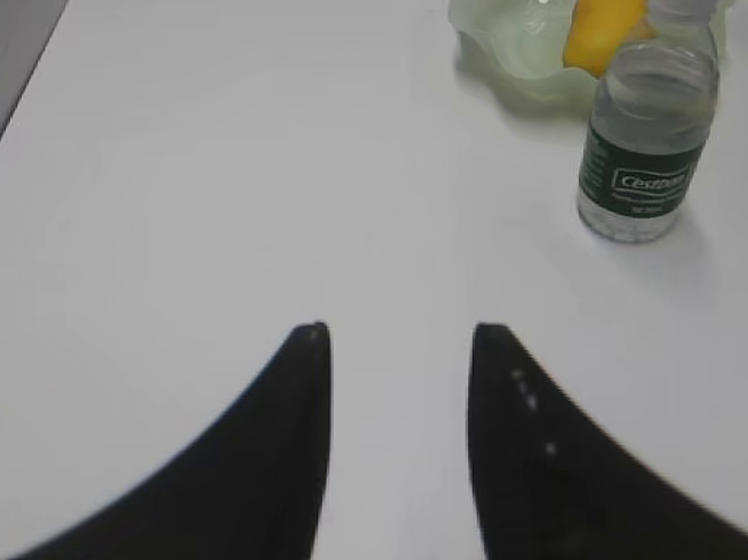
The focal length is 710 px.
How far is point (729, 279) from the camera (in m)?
0.42
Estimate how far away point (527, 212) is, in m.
0.46
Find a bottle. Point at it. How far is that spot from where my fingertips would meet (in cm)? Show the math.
Where the fingertips would meet: at (398, 395), depth ≈ 12.0 cm
Bottle: at (659, 86), depth ≈ 36.2 cm
Ahead = object depth − fingertip depth = 36.2 − 12.0 = 24.2 cm
Right of the fingertips ≈ 13.7 cm
Down from the fingertips ≈ -8.4 cm
Straight-line distance = √(ahead² + right² + down²) = √(24.2² + 13.7² + (-8.4)²) = 29.0 cm
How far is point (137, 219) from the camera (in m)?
0.47
